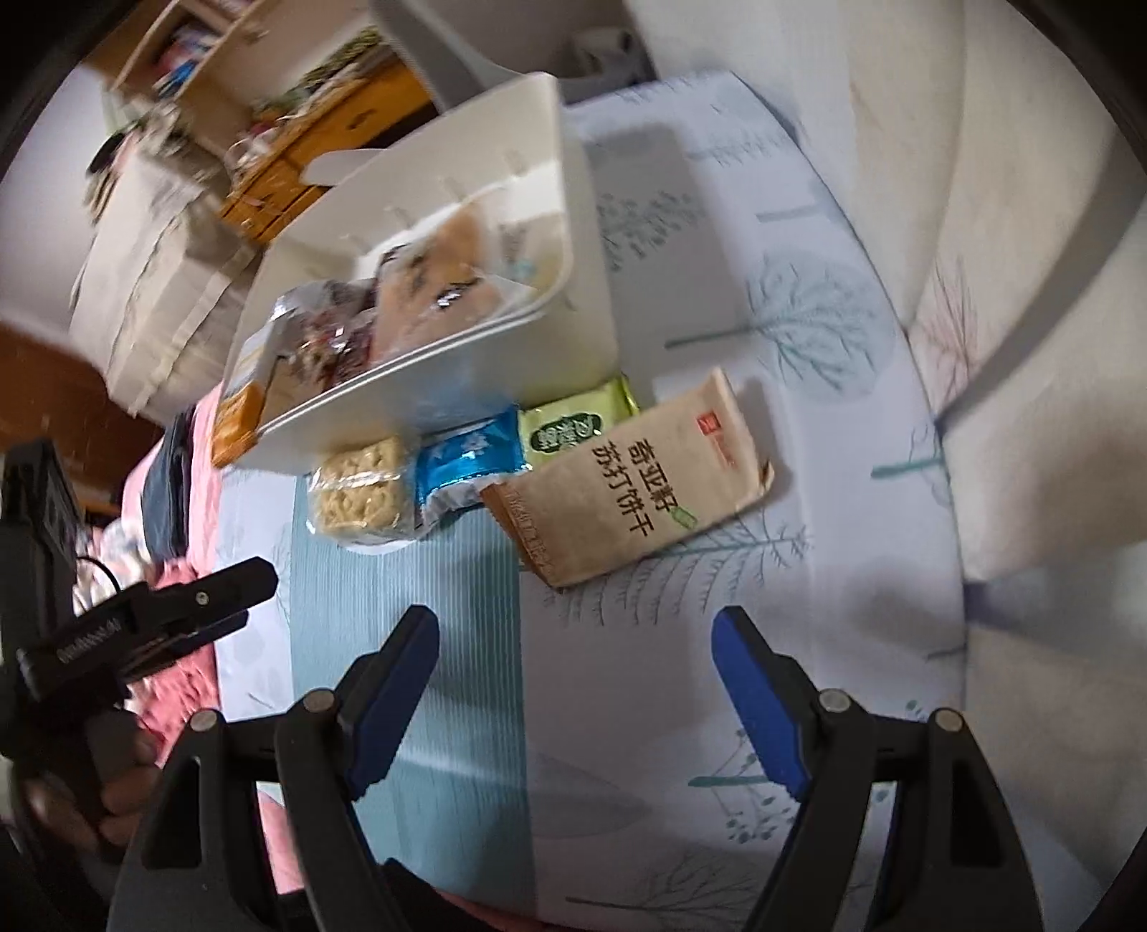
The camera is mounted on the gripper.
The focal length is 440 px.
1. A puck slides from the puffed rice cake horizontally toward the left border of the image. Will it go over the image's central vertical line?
no
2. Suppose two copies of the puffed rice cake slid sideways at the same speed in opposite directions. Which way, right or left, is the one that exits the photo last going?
right
